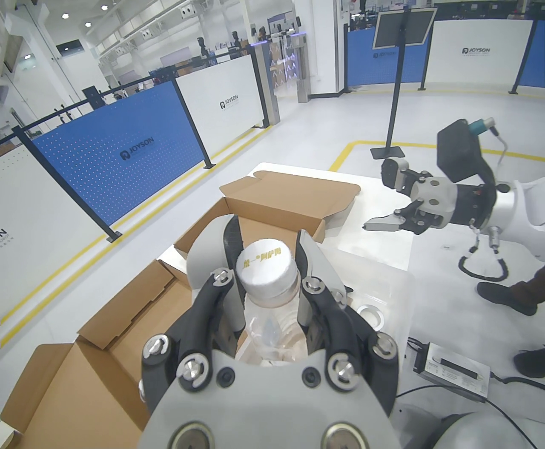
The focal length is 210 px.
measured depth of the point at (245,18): 339.0 cm
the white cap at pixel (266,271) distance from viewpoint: 10.9 cm
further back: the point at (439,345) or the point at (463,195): the point at (439,345)
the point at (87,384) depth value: 31.6 cm
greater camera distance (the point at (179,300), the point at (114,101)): the point at (114,101)
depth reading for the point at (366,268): 37.0 cm
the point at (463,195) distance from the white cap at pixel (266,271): 30.8 cm
